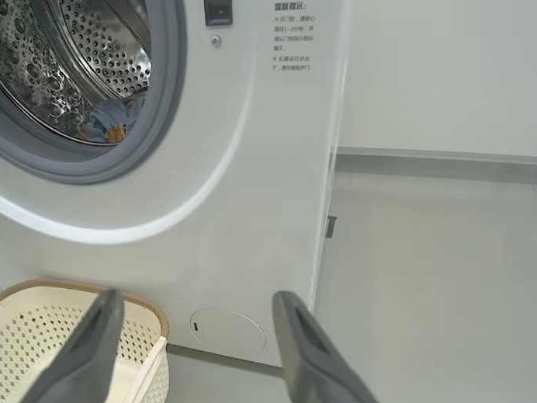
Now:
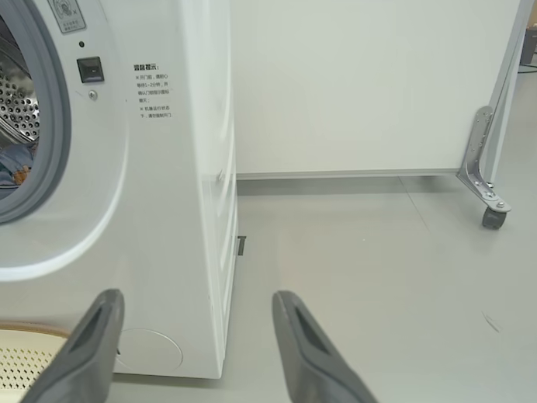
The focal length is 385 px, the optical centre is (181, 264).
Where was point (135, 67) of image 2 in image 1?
[276, 6]
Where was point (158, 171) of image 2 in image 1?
[280, 136]
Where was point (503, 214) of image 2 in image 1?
out of view
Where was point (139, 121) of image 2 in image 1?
[268, 74]
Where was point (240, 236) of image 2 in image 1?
[331, 216]
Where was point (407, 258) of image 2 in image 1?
[529, 261]
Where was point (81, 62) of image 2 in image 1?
[208, 0]
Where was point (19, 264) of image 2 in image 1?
[106, 227]
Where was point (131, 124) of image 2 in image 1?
[258, 78]
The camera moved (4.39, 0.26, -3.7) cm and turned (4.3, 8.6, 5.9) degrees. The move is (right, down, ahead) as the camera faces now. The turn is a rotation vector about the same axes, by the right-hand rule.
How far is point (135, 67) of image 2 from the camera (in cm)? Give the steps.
Same point in image 1: (276, 6)
Lens distortion: small
Corrected for the turn = (276, 6) rotated by (-4.3, -8.6, -5.9) degrees = (190, 46)
Shift in x = 190 - 135 = 55 px
Pixels from centre = 190 - 181 = 9 px
Depth = (focal length * move right - pixels from centre * move ahead) / shift = (385 * 4.39 - 9 * (-3.7)) / 55 = (1690.15 - (-33.3)) / 55 = 1723.45 / 55 = 31.3 cm
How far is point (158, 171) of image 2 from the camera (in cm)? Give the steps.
Same point in image 1: (280, 136)
Lens distortion: small
Corrected for the turn = (280, 136) rotated by (-4.3, -8.6, -5.9) degrees = (207, 164)
Shift in x = 207 - 158 = 49 px
Pixels from centre = 207 - 181 = 26 px
Depth = (focal length * move right - pixels from centre * move ahead) / shift = (385 * 4.39 - 26 * (-3.7)) / 49 = (1690.15 - (-96.2)) / 49 = 1786.35 / 49 = 36.5 cm
